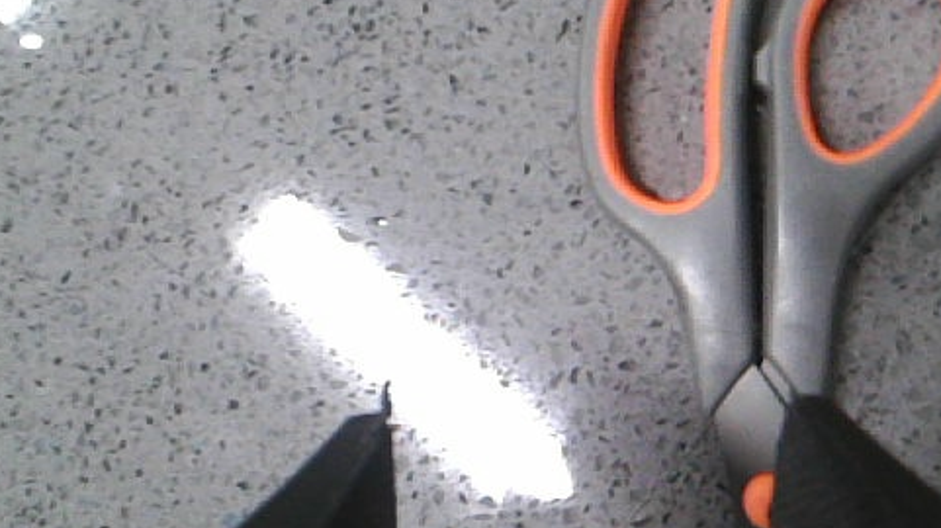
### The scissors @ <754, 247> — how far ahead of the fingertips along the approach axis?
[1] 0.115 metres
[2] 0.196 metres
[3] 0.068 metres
3

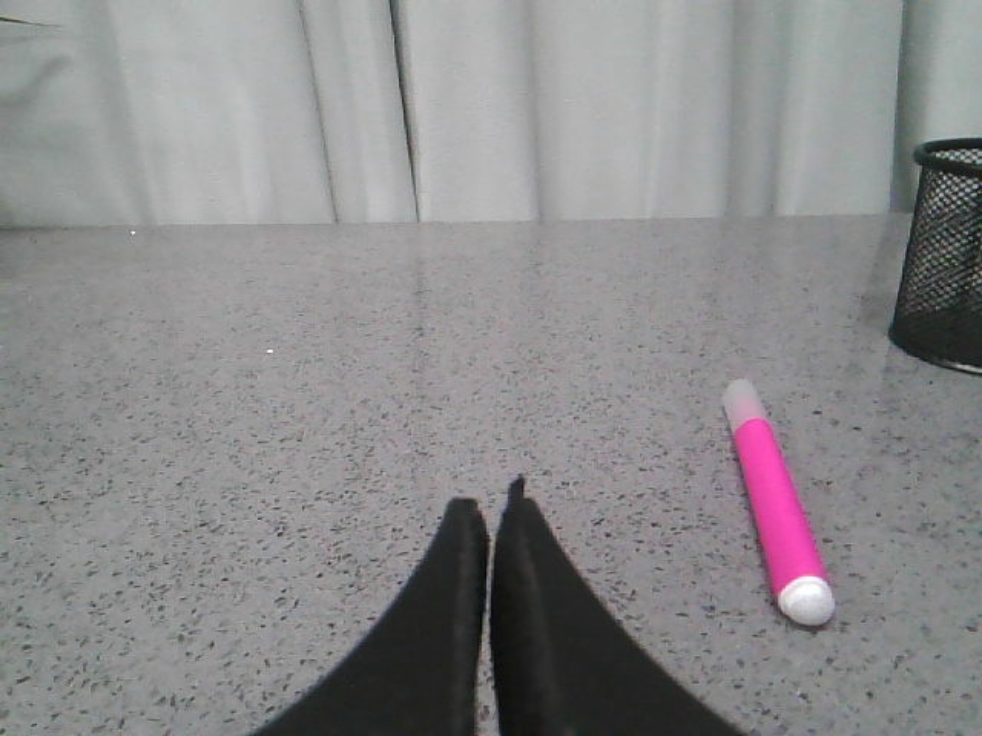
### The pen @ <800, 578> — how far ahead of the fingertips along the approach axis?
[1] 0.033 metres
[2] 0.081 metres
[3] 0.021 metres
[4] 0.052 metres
2

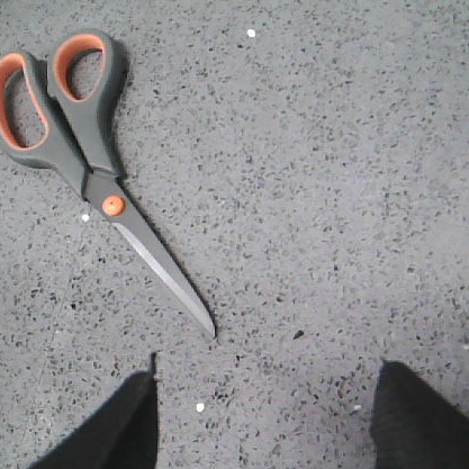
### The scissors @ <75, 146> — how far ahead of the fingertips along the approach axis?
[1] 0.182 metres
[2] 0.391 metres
1

